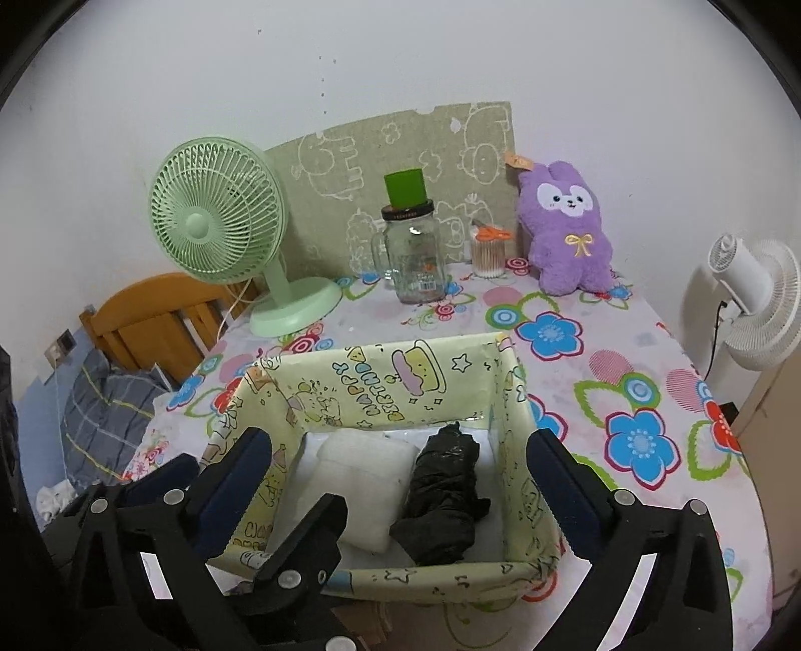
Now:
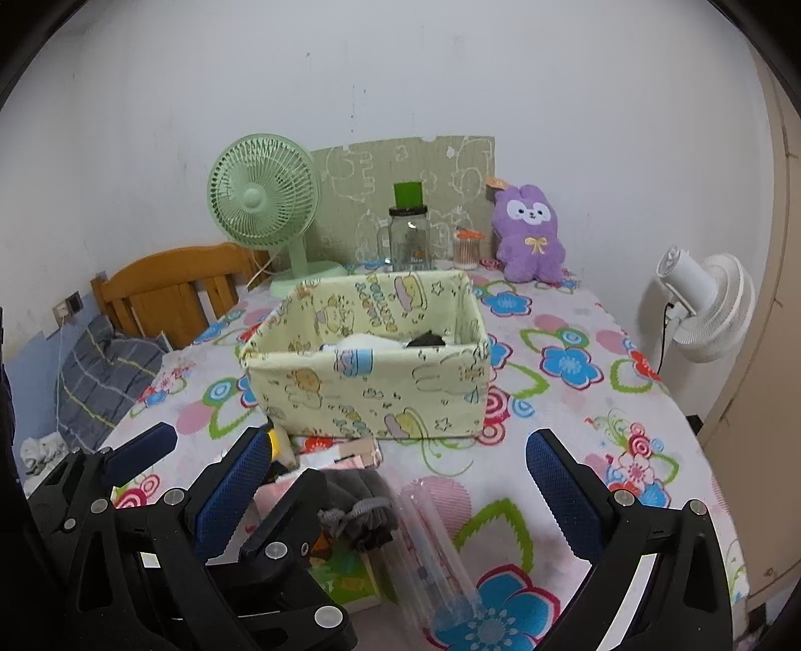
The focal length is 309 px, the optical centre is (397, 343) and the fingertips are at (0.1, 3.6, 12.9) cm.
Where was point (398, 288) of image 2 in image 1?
[399, 367]
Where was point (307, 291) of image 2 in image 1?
[266, 376]
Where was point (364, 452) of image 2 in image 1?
[368, 630]
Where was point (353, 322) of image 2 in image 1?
[339, 411]
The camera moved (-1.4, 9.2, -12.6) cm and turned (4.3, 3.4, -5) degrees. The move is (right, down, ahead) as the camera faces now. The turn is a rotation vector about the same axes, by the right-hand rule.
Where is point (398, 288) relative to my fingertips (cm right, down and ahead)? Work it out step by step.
In image 1: (399, 367)
Lens distortion: small
With the camera's turn undone = (399, 367) rotated by (-4.3, -3.4, 5) degrees = (377, 390)
Parallax in y = 390 − 288 = 102 px
Pixels from centre = 390 − 343 = 47 px
Depth = (focal length × move down − pixels from centre × move ahead) ÷ parallax = (309 × 9.2 − 47 × (-12.6)) ÷ 102 = (2842.8 − (-592.2)) ÷ 102 = 3435 ÷ 102 = 33.7 cm
Right of the camera = (x − centre x) × depth ÷ focal length = (398 − 397) × 33.7 ÷ 309 = 0.1 cm
Down from the camera = (y − centre y) × depth ÷ focal length = (288 − 343) × 33.7 ÷ 309 = -6.0 cm
Offset = (right, down, depth) − fingertips = (0.1, -6.0, 33.7) − (0.1, 3.6, 12.9) = (0.0, -9.6, 20.8) cm
Between the fingers? no
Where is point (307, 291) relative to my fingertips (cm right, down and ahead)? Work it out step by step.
In image 1: (266, 376)
Lens distortion: small
With the camera's turn undone = (266, 376) rotated by (-4.3, -3.4, 5) degrees = (239, 388)
Parallax in y = 388 − 291 = 97 px
Pixels from centre = 388 − 343 = 45 px
Depth = (focal length × move down − pixels from centre × move ahead) ÷ parallax = (309 × 9.2 − 45 × (-12.6)) ÷ 97 = (2842.8 − (-567)) ÷ 97 = 3409.8 ÷ 97 = 35.2 cm
Right of the camera ≈ -10.7 cm
Down from the camera ≈ -6.1 cm
Offset = (right, down, depth) − fingertips = (-10.7, -6.1, 35.2) − (0.1, 3.6, 12.9) = (-10.8, -9.7, 22.3) cm
Between the fingers? no
